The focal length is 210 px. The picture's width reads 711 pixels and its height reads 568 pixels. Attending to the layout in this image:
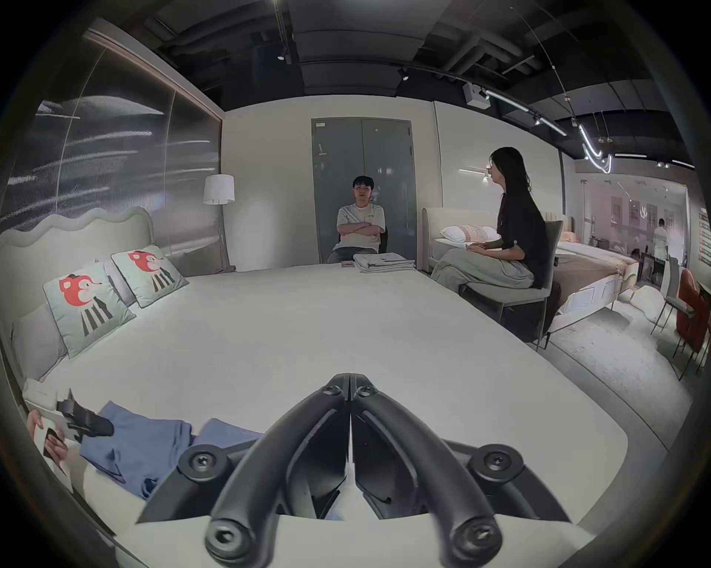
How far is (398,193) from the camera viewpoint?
277.8 cm

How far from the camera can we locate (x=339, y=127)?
2.398 meters

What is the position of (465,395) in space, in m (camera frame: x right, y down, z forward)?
(0.187, 0.189, 0.296)

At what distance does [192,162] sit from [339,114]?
6.712 ft

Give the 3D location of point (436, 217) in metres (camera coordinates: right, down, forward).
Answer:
(1.131, -0.953, 2.712)

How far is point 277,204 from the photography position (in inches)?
103.55

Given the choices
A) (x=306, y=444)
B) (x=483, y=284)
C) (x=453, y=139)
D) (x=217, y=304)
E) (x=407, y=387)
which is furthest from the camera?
(x=453, y=139)

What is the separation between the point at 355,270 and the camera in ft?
3.748

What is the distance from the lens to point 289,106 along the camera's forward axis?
220.3cm

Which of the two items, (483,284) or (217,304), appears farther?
(483,284)

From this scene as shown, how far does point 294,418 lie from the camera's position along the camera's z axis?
67 mm

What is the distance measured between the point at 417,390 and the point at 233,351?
425mm

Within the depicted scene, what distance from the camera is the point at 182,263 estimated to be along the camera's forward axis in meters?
1.680

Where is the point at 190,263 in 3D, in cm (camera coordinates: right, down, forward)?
(-179.5, -23.4, 183.2)

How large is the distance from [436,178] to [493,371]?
312.5cm

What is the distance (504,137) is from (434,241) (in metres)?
2.670

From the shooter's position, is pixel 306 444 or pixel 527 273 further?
pixel 527 273

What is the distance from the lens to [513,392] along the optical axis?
27.7 centimetres

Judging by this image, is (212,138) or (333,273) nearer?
(333,273)

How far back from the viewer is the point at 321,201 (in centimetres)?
270.2

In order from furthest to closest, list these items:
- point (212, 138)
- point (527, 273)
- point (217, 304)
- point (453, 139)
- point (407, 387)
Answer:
point (453, 139) > point (212, 138) > point (527, 273) > point (217, 304) > point (407, 387)

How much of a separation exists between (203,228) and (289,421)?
2826 millimetres

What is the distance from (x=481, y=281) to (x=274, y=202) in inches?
104.32
